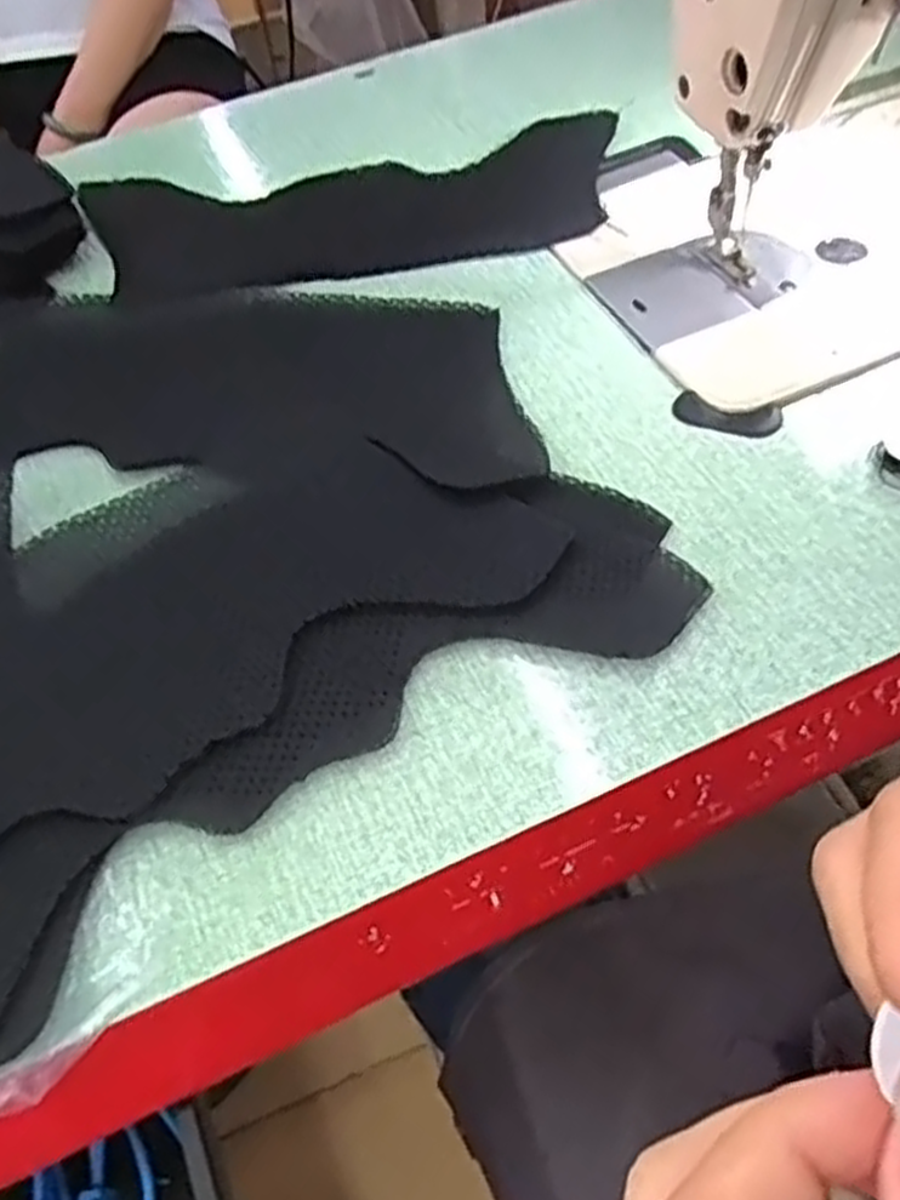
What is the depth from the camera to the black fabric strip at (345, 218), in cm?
49.8
